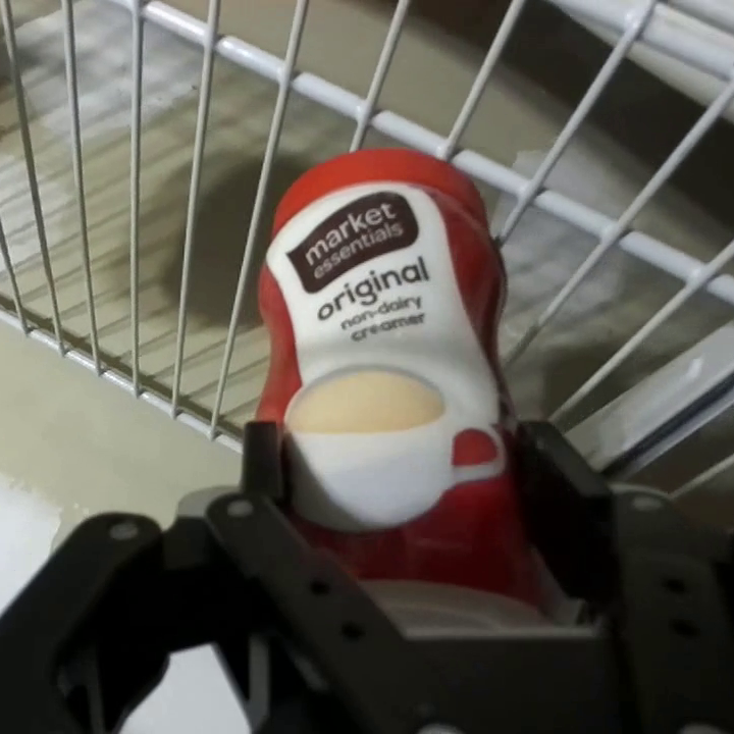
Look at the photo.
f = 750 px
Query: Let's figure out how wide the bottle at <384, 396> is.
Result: roughly 0.054 metres
